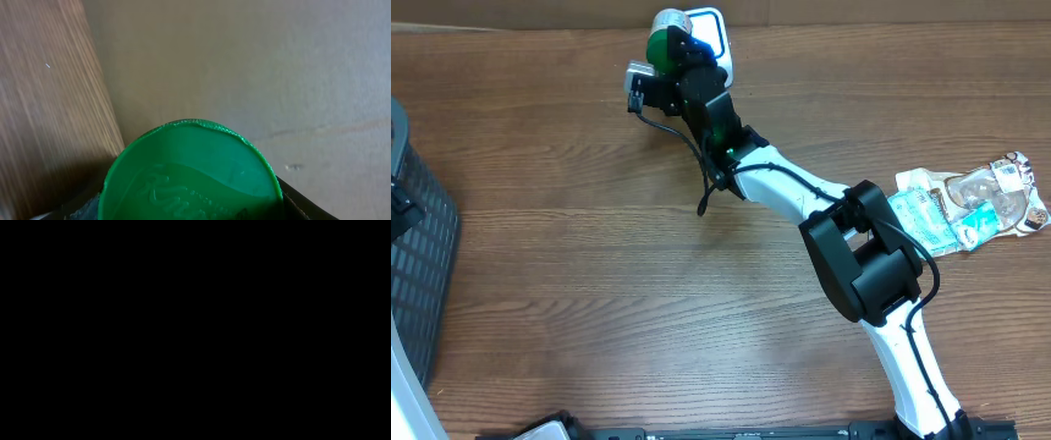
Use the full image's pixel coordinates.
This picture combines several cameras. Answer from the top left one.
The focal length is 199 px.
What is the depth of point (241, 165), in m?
0.073
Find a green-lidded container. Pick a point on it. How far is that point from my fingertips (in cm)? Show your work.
Where the fingertips would meet: pixel (193, 181), depth ≈ 9.5 cm
Green-lidded container: pixel (190, 174), depth ≈ 7.1 cm
Forward = object depth - fingertip depth = 7.1 - 9.5 = -2.4 cm
Right of the fingertips ≈ -0.1 cm
Down from the fingertips ≈ -1.2 cm
Distance = √(forward² + right² + down²) = √((-2.4)² + (-0.1)² + (-1.2)²) = 2.7 cm
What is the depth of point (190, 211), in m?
0.072
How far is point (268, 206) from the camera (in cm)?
7.2
